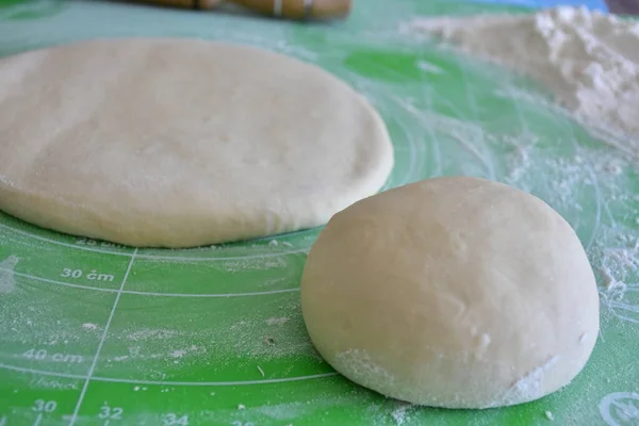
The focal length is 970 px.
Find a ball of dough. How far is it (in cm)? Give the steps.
Pixel: (453, 294)
Edge pixels: (304, 281), (597, 309)
Apparent size = √((597 − 304)² + (309 − 281)²) = 294 px
Physical size ≈ 10.0 cm
Depth = focal length × physical size / apparent size = 970 × 10.0 / 294 = 33.0 cm
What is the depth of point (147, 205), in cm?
38.4
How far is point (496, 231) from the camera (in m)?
0.339
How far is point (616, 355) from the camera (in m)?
0.368
